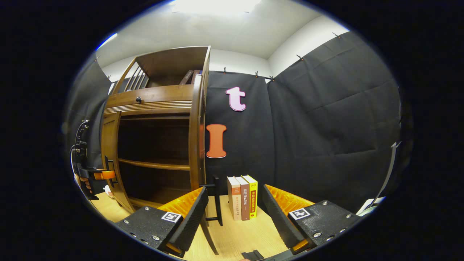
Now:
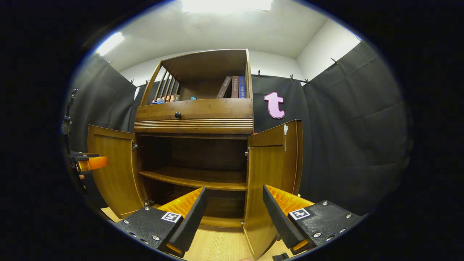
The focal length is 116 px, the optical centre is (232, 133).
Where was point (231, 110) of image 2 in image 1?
[181, 94]
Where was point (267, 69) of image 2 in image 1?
[236, 67]
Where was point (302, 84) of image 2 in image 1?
[267, 80]
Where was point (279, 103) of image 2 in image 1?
[240, 97]
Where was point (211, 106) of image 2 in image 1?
[166, 91]
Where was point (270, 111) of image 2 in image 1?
[231, 104]
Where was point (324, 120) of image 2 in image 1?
[286, 112]
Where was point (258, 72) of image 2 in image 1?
[223, 69]
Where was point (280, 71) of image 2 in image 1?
[247, 69]
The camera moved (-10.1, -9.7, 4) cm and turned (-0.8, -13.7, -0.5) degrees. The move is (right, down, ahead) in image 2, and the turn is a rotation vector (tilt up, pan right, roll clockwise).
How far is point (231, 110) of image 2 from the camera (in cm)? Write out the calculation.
In image 1: (181, 94)
Lens distortion: too large to triangulate
Estimated depth ≈ 42.4 cm
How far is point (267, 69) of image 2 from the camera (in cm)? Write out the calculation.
In image 1: (236, 67)
Lens distortion: too large to triangulate
Estimated depth ≈ 162.8 cm
